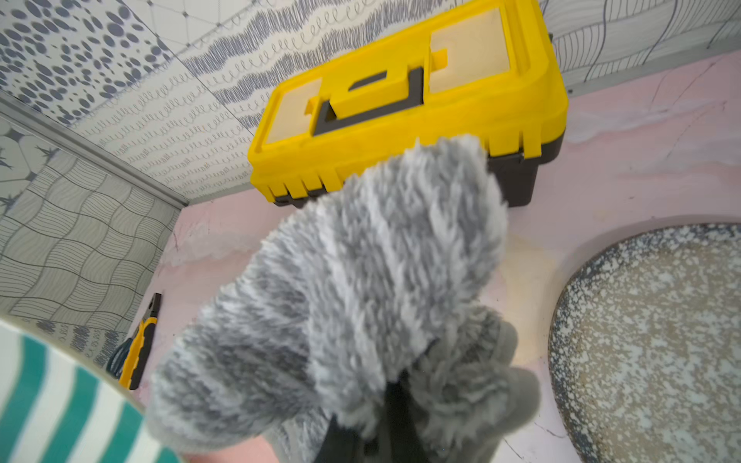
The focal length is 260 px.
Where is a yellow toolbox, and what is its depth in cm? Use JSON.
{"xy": [464, 74], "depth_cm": 23.6}
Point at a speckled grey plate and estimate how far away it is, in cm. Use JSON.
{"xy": [644, 344], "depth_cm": 23.6}
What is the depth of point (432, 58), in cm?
26.6
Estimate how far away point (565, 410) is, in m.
0.23
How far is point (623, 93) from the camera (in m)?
0.35
